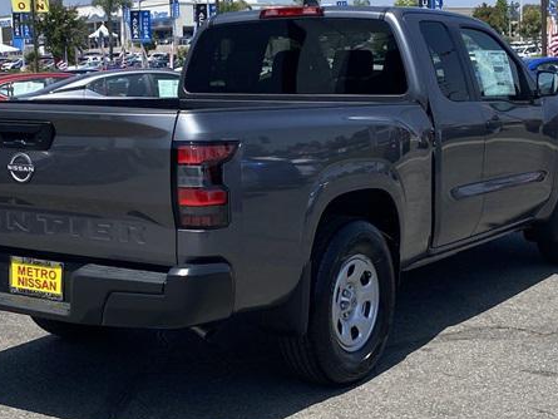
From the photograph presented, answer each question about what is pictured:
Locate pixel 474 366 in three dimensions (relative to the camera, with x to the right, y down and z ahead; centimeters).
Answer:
(104, 84, 510)

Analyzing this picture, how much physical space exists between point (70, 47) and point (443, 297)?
49244mm

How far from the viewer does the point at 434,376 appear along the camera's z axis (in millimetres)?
4960

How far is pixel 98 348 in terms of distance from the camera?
5.64 meters

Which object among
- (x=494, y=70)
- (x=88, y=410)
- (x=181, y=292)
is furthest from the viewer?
(x=494, y=70)

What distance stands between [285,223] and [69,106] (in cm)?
115

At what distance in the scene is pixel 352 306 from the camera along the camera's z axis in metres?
4.87

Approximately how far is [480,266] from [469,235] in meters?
1.69

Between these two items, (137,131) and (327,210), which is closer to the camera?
(137,131)

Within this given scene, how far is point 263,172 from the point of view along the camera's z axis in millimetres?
4095

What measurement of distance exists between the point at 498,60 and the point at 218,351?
9.15 feet

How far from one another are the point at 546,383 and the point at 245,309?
172cm

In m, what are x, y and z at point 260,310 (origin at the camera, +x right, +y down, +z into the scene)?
(-0.09, 0.45, 4.27)

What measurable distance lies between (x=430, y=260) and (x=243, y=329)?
1.25m

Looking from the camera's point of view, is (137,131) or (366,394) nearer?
(137,131)

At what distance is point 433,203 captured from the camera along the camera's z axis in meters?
5.45

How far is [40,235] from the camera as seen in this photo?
13.9 feet

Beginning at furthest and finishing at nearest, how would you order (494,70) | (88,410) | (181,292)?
1. (494,70)
2. (88,410)
3. (181,292)

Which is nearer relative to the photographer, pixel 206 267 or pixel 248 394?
pixel 206 267

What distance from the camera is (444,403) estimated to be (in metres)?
4.58

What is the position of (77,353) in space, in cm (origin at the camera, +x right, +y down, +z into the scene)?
(-119, 84, 553)

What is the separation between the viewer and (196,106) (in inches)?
243

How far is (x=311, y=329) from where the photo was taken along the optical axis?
4519mm
